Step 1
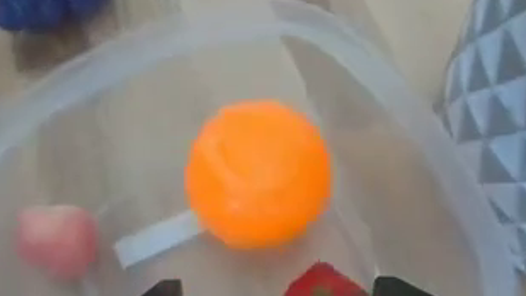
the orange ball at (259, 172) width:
52 mm
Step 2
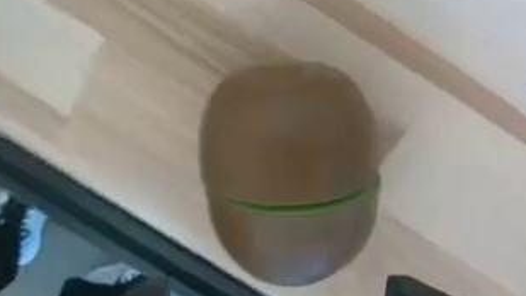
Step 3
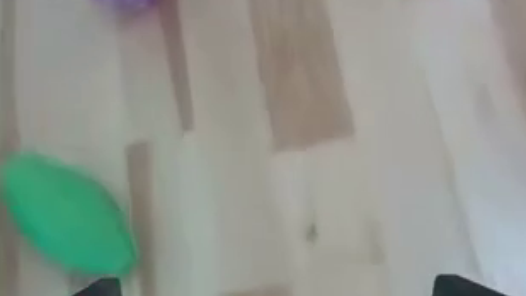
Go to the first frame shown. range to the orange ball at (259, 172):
184 mm
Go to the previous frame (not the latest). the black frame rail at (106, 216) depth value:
212 mm
